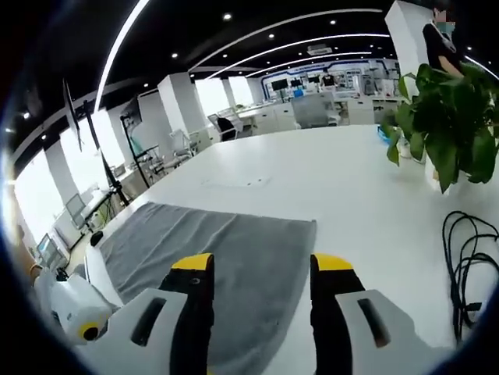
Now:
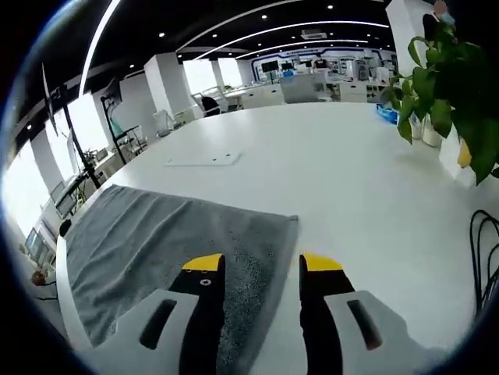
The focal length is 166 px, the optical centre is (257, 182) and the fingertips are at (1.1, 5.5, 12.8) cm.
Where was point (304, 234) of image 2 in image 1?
[320, 235]
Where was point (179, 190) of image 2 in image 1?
[222, 207]
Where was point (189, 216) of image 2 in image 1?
[239, 227]
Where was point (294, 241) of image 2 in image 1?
[313, 243]
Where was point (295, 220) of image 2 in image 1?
[314, 225]
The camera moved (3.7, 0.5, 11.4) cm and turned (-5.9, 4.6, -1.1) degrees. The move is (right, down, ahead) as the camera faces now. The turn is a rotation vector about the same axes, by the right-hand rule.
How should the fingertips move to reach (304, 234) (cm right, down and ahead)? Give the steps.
Match in image 1: (320, 235)
Lens distortion: too large to triangulate
Estimated depth ~ 16.9 cm
Right of the camera ~ 5.1 cm
Down from the camera ~ 5.6 cm
Offset = (right, down, depth) - fingertips = (5.1, 5.6, 16.9) - (1.1, 5.5, 12.8) = (4.0, 0.1, 4.1) cm
Between the fingers? no
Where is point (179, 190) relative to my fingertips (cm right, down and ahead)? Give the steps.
Match in image 1: (222, 207)
Lens distortion: too large to triangulate
Estimated depth ~ 30.5 cm
Right of the camera ~ -15.7 cm
Down from the camera ~ 1.5 cm
Offset = (right, down, depth) - fingertips = (-15.7, 1.5, 30.5) - (1.1, 5.5, 12.8) = (-16.8, -4.0, 17.7) cm
Between the fingers? no
